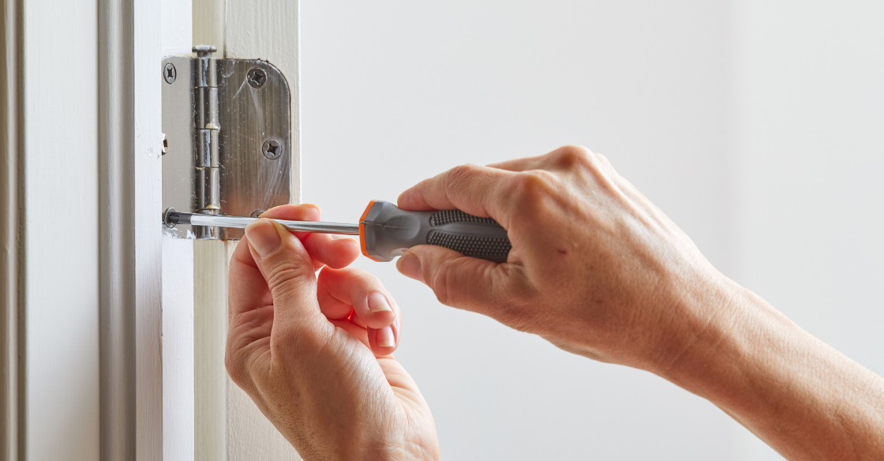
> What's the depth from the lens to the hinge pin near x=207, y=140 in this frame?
The hinge pin near x=207, y=140 sits about 13.9 in away.
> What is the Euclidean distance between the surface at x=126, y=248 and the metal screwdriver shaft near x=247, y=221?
I'd say 2.4 in.
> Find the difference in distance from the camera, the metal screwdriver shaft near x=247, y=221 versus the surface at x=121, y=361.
Close to 1.8 in.
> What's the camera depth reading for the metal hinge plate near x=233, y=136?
Roughly 14.2 in from the viewpoint.
